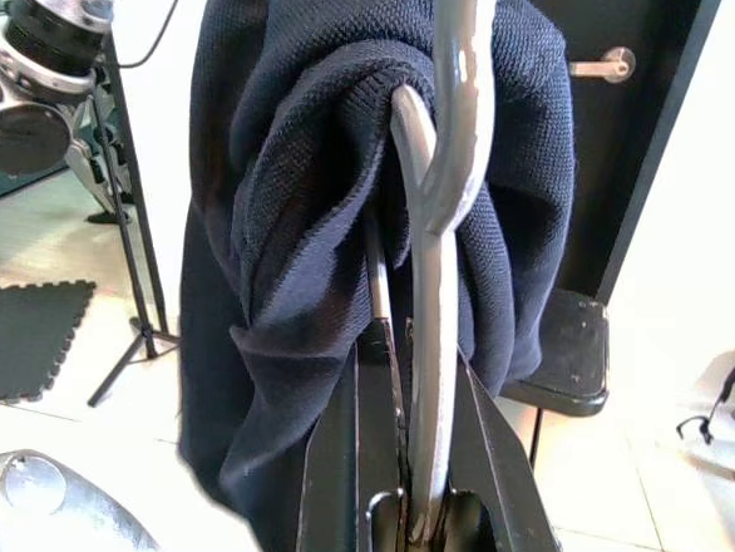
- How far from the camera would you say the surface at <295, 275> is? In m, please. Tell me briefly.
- 0.098 meters from the camera.
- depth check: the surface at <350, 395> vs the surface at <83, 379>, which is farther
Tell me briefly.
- That's the surface at <83, 379>.
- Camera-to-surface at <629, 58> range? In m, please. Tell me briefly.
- That's 1.010 meters.
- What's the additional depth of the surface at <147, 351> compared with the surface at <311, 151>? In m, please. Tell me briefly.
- It's 1.323 meters farther away.
